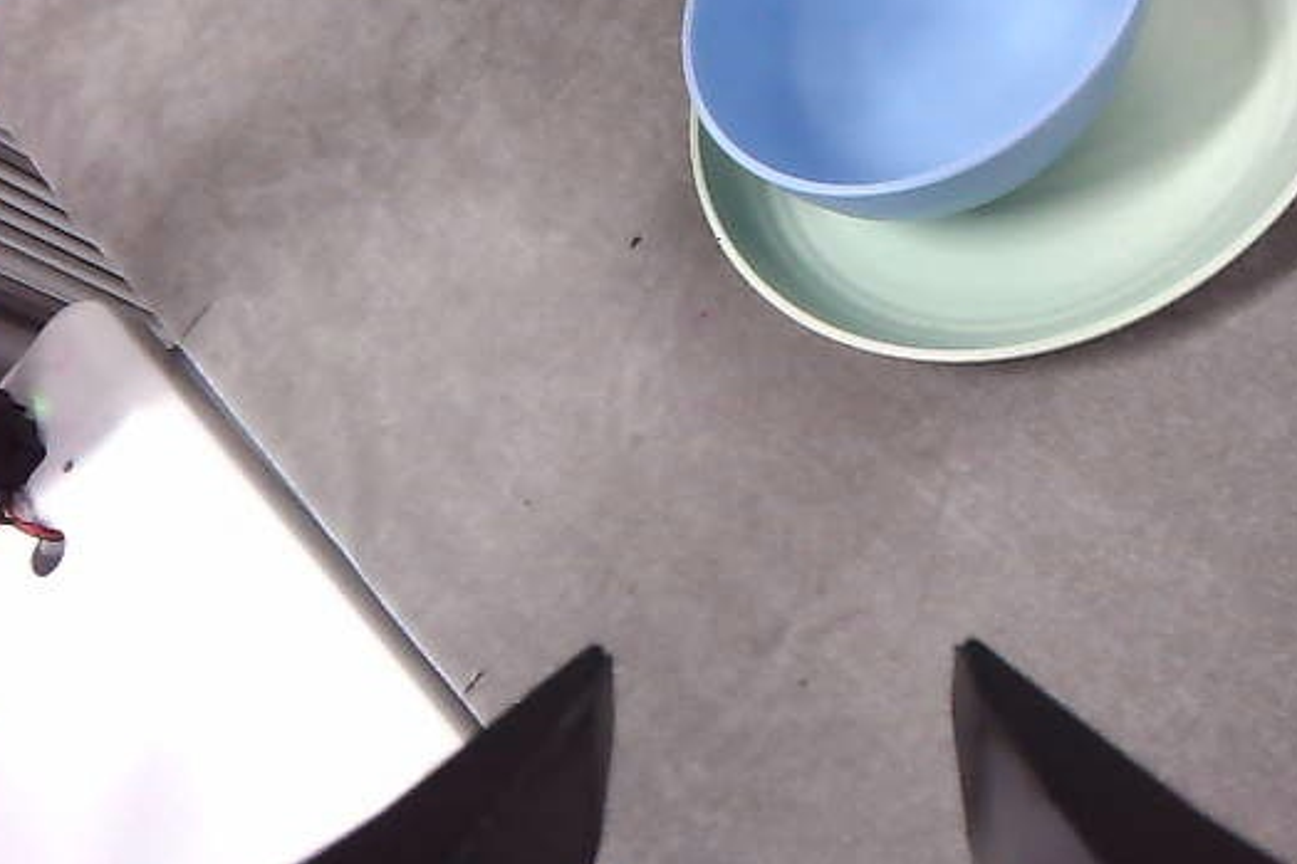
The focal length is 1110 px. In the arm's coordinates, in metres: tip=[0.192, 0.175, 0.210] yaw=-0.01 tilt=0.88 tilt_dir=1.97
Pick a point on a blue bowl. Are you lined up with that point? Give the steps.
Blue bowl: at (914, 1)
Going straight down, the gripper lands at: (1097, 809)
Error right in the picture: about -0.026 m
Error up in the picture: about 0.247 m
Picture right, in the arm's axes = (cos(yaw), sin(yaw)) = (cos(-0.01), sin(-0.01)) = (1.000, -0.010)
Picture up, in the arm's axes = (-sin(yaw), cos(yaw)) = (0.010, 1.000)
Move = error right * picture right + error up * picture up = -0.026 * (1.000, -0.010) + 0.247 * (0.010, 1.000) = (-0.024, 0.247) m
Goal = tip + move = (0.192, 0.175) + (-0.024, 0.247) = (0.168, 0.422) m
Distance to move = sqrt((-0.024)^2 + 0.247^2) = 0.248 m
Lined up (within 0.02 m)? 0.248 >= 0.02, so no
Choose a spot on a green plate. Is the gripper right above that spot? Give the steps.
Green plate: at (1221, 120)
Going straight down, the gripper lands at: (1097, 809)
Error right in the picture: about 0.056 m
Error up in the picture: about 0.181 m
Picture right, in the arm's axes = (cos(yaw), sin(yaw)) = (cos(-0.01), sin(-0.01)) = (1.000, -0.010)
Picture up, in the arm's axes = (-sin(yaw), cos(yaw)) = (0.010, 1.000)
Move = error right * picture right + error up * picture up = 0.056 * (1.000, -0.010) + 0.181 * (0.010, 1.000) = (0.058, 0.180) m
Goal = tip + move = (0.192, 0.175) + (0.058, 0.180) = (0.250, 0.355) m
Distance to move = sqrt(0.058^2 + 0.180^2) = 0.189 m
Lined up (within 0.02 m)? 0.189 >= 0.02, so no
